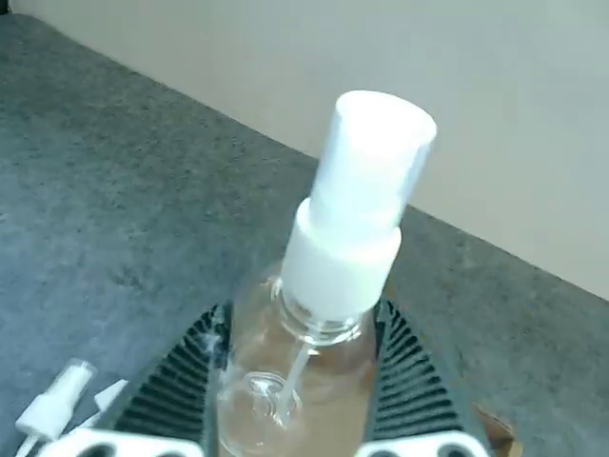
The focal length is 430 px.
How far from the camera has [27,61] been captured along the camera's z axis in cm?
47.3

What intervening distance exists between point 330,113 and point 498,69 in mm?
145

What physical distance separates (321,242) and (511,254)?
12.62 inches

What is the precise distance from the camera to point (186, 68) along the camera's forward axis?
449 mm

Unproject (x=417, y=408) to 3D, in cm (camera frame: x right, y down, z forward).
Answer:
(2.0, 3.6, 8.6)

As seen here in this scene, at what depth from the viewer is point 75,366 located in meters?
0.253

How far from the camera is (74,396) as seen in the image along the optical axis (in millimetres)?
240

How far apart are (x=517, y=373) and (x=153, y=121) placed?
38.9cm

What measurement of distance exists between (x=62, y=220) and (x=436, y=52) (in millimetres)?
310

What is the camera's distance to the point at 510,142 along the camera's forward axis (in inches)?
12.66

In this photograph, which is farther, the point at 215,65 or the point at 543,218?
the point at 215,65

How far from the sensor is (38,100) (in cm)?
43.0

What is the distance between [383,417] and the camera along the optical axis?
3.36 inches

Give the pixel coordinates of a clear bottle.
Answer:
[277,386]

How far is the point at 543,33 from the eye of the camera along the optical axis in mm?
272

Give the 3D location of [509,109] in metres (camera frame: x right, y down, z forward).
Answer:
(0.139, -0.085, 0.309)

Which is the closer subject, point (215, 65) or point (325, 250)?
point (325, 250)

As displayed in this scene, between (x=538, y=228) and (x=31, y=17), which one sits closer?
(x=538, y=228)
